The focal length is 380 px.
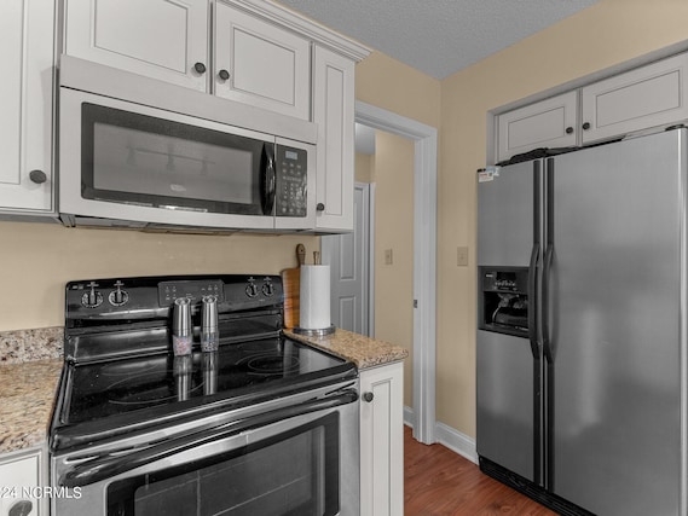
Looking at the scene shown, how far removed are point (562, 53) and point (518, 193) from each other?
76 cm

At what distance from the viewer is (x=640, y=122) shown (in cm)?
167

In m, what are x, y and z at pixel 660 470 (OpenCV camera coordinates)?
(1.28, 0.86, 1.47)

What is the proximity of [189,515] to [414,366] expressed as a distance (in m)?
1.96

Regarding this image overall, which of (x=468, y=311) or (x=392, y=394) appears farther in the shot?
(x=468, y=311)

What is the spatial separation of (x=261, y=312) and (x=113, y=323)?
1.85ft

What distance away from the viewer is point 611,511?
1.61m

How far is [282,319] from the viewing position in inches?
70.2

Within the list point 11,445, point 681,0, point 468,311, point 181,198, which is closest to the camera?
point 11,445

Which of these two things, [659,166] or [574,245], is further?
[574,245]

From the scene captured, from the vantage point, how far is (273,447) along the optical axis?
43.4 inches

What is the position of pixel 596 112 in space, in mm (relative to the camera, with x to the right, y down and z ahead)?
(1275, -731, 1842)

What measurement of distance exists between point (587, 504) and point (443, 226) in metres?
1.69

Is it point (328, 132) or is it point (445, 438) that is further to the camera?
point (445, 438)

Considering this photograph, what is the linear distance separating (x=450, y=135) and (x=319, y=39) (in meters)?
1.27

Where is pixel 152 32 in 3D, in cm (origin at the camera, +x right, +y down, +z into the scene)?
(-61, -73, 124)

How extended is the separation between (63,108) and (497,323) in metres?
2.12

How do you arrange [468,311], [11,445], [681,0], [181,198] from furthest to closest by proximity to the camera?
[468,311] → [681,0] → [181,198] → [11,445]

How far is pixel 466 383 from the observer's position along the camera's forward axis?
2.41m

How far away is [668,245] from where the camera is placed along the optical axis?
4.75 ft

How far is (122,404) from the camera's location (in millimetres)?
977

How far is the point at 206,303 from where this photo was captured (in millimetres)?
1504

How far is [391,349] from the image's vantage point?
148 cm
